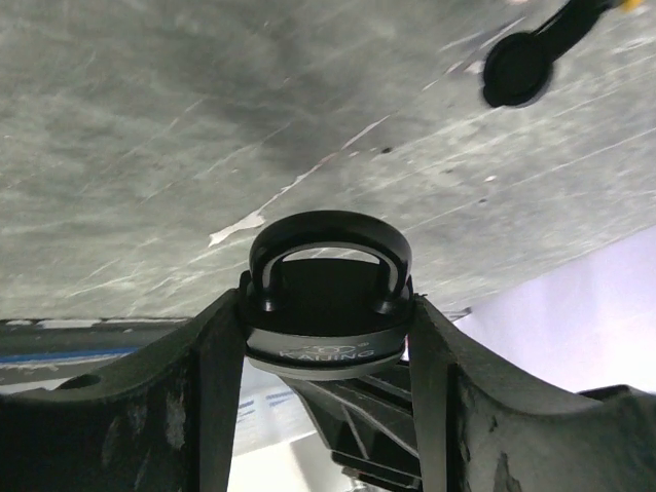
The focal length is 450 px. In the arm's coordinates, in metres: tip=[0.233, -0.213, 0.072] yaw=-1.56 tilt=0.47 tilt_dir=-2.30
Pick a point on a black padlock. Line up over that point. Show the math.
Black padlock: at (324, 307)
Where the gripper would land: (331, 301)
Gap right in the picture ~ -0.003 m
Gap up in the picture ~ 0.011 m
Picture right, in the arm's axes = (cos(yaw), sin(yaw)) = (cos(-1.56), sin(-1.56)) = (0.011, -1.000)
Picture up, in the arm's axes = (-sin(yaw), cos(yaw)) = (1.000, 0.011)
Move = gap right * picture right + gap up * picture up = -0.003 * (0.011, -1.000) + 0.011 * (1.000, 0.011) = (0.011, 0.003) m
Target = tip + move = (0.233, -0.213) + (0.011, 0.003) = (0.244, -0.210) m
Distance to move = sqrt(0.011**2 + 0.003**2) = 0.011 m
Lined up before moving (within 0.02 m)? 0.011 < 0.02, so yes
